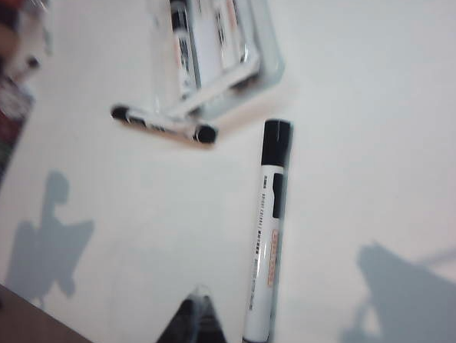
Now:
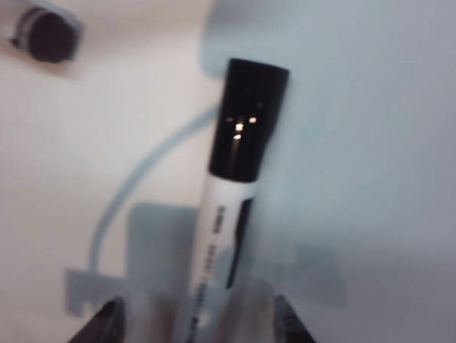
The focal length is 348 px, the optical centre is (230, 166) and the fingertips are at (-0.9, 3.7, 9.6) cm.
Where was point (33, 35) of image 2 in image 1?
[200, 134]
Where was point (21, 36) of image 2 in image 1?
[196, 134]
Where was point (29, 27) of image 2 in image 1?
[198, 131]
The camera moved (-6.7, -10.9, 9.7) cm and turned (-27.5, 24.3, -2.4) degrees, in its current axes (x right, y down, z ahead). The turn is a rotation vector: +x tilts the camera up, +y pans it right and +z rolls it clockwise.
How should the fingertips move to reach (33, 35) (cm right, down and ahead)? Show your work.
In image 1: (200, 134)
Lens distortion: small
Corrected for the turn = (200, 134) rotated by (27.5, -24.3, 2.4) degrees = (14, -89)
Shift in y = -89 - 35 = -124 px
Pixels from centre = -89 - 166 = -255 px
Depth = (focal length · move down - pixels from centre · move ahead) / shift = (348 · (-10.9) - (-255) · 9.7) / (-124) = (-3793.2 - (-2473.5)) / (-124) = -1319.7 / (-124) = 10.6 cm
Right of the camera = (x - centre x) · depth / focal length = (33 - 230) · 10.6 / 348 = -6.0 cm
Down from the camera = (y - centre y) · depth / focal length = (35 - 166) · 10.6 / 348 = -4.0 cm
Offset = (right, down, depth) - fingertips = (-6.0, -4.0, 10.6) - (-0.9, 3.7, 9.6) = (-5.1, -7.7, 1.0) cm
Is that point where the fingertips would close? no
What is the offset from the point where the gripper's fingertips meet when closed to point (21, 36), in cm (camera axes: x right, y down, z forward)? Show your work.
In image 1: (196, 134)
Lens distortion: small
Corrected for the turn = (196, 134) rotated by (27.5, -24.3, 2.4) degrees = (7, -91)
Shift in y = -91 - 36 = -127 px
Pixels from centre = -91 - 166 = -257 px
Depth = (focal length · move down - pixels from centre · move ahead) / shift = (348 · (-10.9) - (-257) · 9.7) / (-127) = (-3793.2 - (-2492.9)) / (-127) = -1300.3 / (-127) = 10.2 cm
Right of the camera = (x - centre x) · depth / focal length = (21 - 230) · 10.2 / 348 = -6.1 cm
Down from the camera = (y - centre y) · depth / focal length = (36 - 166) · 10.2 / 348 = -3.8 cm
Offset = (right, down, depth) - fingertips = (-6.1, -3.8, 10.2) - (-0.9, 3.7, 9.6) = (-5.2, -7.5, 0.6) cm
Is that point where the fingertips would close? no
